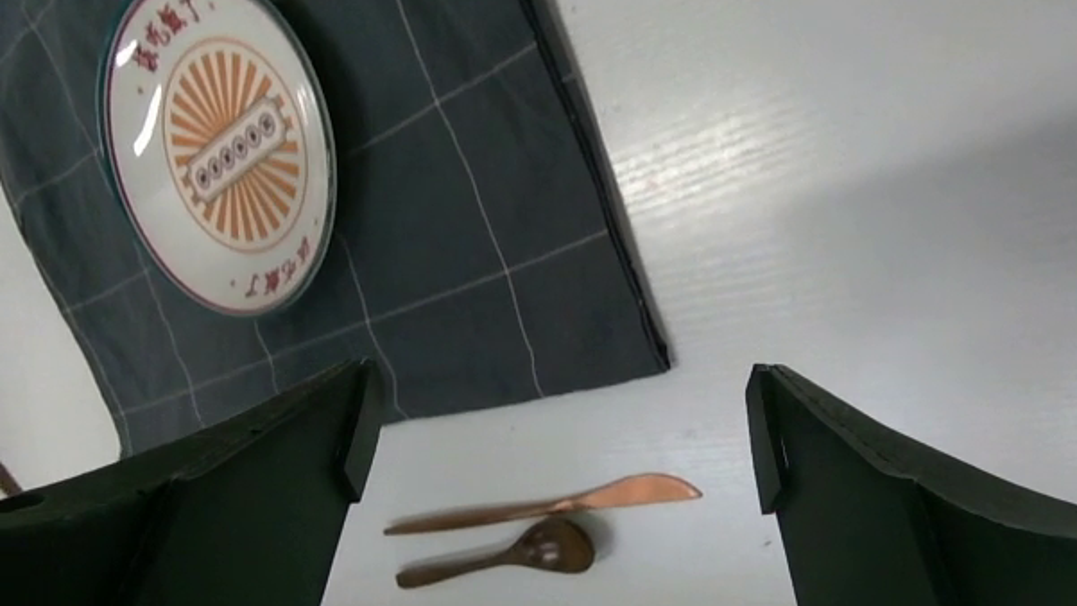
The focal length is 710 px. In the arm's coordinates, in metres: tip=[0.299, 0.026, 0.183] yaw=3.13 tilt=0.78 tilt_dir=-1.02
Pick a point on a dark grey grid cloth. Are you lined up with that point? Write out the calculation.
Dark grey grid cloth: pixel (475, 273)
Going straight down, the gripper lands at: (764, 250)
Error right in the picture ~ -0.144 m
Error up in the picture ~ -0.023 m
Picture right, in the arm's axes = (cos(yaw), sin(yaw)) = (cos(3.13), sin(3.13)) = (-1.000, 0.012)
Picture up, in the arm's axes = (-sin(yaw), cos(yaw)) = (-0.012, -1.000)
Move = error right * picture right + error up * picture up = -0.144 * (-1.000, 0.012) + (-0.023) * (-0.012, -1.000) = (0.144, 0.021) m
Target = tip + move = (0.299, 0.026) + (0.144, 0.021) = (0.443, 0.047) m
Distance to move = sqrt(0.144**2 + 0.021**2) = 0.146 m
Lined up (within 0.02 m)? 0.146 >= 0.02, so no
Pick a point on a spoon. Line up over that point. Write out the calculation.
Spoon: pixel (556, 547)
Going straight down, the gripper lands at: (764, 250)
Error right in the picture ~ -0.094 m
Error up in the picture ~ -0.160 m
Picture right, in the arm's axes = (cos(yaw), sin(yaw)) = (cos(3.13), sin(3.13)) = (-1.000, 0.012)
Picture up, in the arm's axes = (-sin(yaw), cos(yaw)) = (-0.012, -1.000)
Move = error right * picture right + error up * picture up = -0.094 * (-1.000, 0.012) + (-0.160) * (-0.012, -1.000) = (0.096, 0.159) m
Target = tip + move = (0.299, 0.026) + (0.096, 0.159) = (0.395, 0.185) m
Distance to move = sqrt(0.096**2 + 0.159**2) = 0.186 m
Already lined up (within 0.02 m)? 0.186 >= 0.02, so no
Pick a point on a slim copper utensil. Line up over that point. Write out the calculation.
Slim copper utensil: pixel (642, 488)
Going straight down, the gripper lands at: (764, 250)
Error right in the picture ~ -0.055 m
Error up in the picture ~ -0.125 m
Picture right, in the arm's axes = (cos(yaw), sin(yaw)) = (cos(3.13), sin(3.13)) = (-1.000, 0.012)
Picture up, in the arm's axes = (-sin(yaw), cos(yaw)) = (-0.012, -1.000)
Move = error right * picture right + error up * picture up = -0.055 * (-1.000, 0.012) + (-0.125) * (-0.012, -1.000) = (0.057, 0.124) m
Target = tip + move = (0.299, 0.026) + (0.057, 0.124) = (0.356, 0.150) m
Distance to move = sqrt(0.057**2 + 0.124**2) = 0.136 m
Already lined up (within 0.02 m)? 0.136 >= 0.02, so no
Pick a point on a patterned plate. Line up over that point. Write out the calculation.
Patterned plate: pixel (212, 112)
Going straight down, the gripper lands at: (764, 250)
Error right in the picture ~ -0.326 m
Error up in the picture ~ 0.058 m
Picture right, in the arm's axes = (cos(yaw), sin(yaw)) = (cos(3.13), sin(3.13)) = (-1.000, 0.012)
Picture up, in the arm's axes = (-sin(yaw), cos(yaw)) = (-0.012, -1.000)
Move = error right * picture right + error up * picture up = -0.326 * (-1.000, 0.012) + 0.058 * (-0.012, -1.000) = (0.325, -0.062) m
Target = tip + move = (0.299, 0.026) + (0.325, -0.062) = (0.624, -0.036) m
Distance to move = sqrt(0.325**2 + (-0.062)**2) = 0.331 m
Already lined up (within 0.02 m)? 0.331 >= 0.02, so no
